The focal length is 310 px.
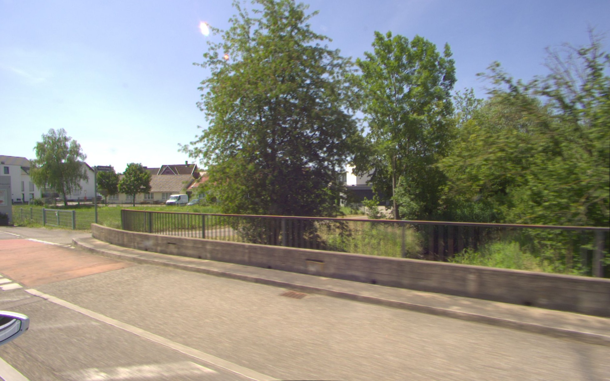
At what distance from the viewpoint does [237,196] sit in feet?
33.2

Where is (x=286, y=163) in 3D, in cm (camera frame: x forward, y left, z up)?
(1061, 63, 107)

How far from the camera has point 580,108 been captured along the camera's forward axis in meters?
6.96

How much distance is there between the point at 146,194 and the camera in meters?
72.3

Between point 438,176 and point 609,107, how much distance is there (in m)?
17.8

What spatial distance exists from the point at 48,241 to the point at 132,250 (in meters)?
5.71

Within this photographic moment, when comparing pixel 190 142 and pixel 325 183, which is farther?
pixel 325 183

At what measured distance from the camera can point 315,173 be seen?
10955 millimetres

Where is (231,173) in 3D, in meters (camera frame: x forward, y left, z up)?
(9.87, 2.34, 0.69)

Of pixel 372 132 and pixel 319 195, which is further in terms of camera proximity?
pixel 372 132

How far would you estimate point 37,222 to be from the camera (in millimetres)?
20589

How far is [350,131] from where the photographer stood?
454 inches

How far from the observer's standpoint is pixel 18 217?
75.7 feet

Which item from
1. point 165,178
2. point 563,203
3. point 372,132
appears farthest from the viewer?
point 165,178

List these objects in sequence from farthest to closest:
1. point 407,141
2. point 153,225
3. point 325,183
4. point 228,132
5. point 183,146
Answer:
point 407,141 > point 325,183 > point 228,132 > point 183,146 > point 153,225

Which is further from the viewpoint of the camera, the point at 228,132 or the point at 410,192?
the point at 410,192

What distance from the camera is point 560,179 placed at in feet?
25.1

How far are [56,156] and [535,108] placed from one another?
6974cm

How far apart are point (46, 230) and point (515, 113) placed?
20.5 meters

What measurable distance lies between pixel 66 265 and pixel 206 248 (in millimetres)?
3156

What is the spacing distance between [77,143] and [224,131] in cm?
6620

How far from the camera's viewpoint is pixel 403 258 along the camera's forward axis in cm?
1904

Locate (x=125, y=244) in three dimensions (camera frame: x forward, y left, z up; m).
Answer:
(8.65, 4.98, -1.28)
